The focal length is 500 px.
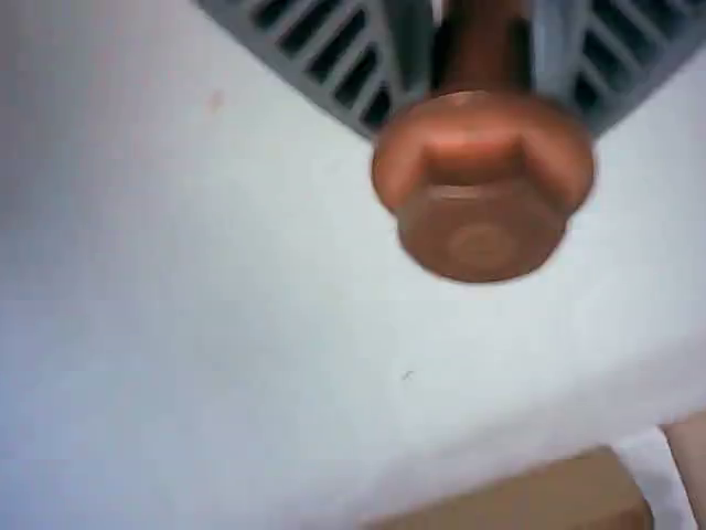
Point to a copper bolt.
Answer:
(482,188)

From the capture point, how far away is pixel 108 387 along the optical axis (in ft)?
1.204

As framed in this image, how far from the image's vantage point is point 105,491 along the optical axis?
0.343m

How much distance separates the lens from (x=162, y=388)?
36.2cm

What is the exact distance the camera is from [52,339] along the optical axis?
0.385m

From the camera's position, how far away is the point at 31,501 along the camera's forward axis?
34.6 centimetres

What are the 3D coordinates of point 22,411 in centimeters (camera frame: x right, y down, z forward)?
(-24.4, 10.8, 36.9)

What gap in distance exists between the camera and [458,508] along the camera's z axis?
0.989 feet

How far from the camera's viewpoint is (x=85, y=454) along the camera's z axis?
1.158ft

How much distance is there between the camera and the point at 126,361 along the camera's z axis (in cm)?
37.1
